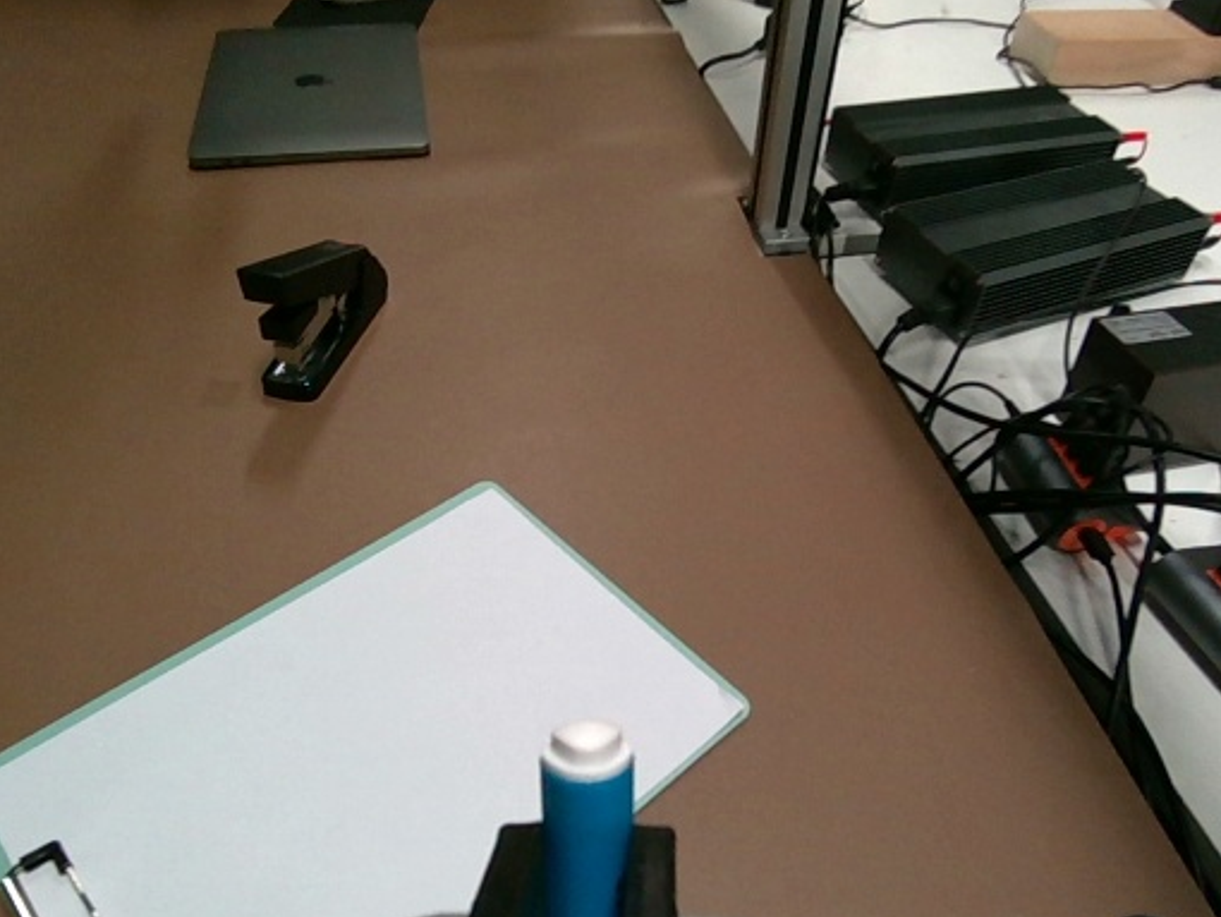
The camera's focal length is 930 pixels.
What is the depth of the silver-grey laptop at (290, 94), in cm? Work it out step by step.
True span ~ 21.1 cm
Edge pixels: (200, 100), (420, 86)
Span in pixels = sqrt((420 - 200)**2 + (100 - 86)**2) = 220 px
Distance from the camera = focal length * true span / span in pixels = 930 * 21.1 / 220 = 89.2 cm
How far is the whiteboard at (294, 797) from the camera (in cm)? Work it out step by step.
True span ~ 28.1 cm
Edge pixels: (98, 908), (634, 606)
Span in pixels = sqrt((634 - 98)**2 + (908 - 606)**2) = 615 px
Distance from the camera = focal length * true span / span in pixels = 930 * 28.1 / 615 = 42.5 cm
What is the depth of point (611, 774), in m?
0.15
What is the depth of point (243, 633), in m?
0.48
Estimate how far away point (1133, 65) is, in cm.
107.5
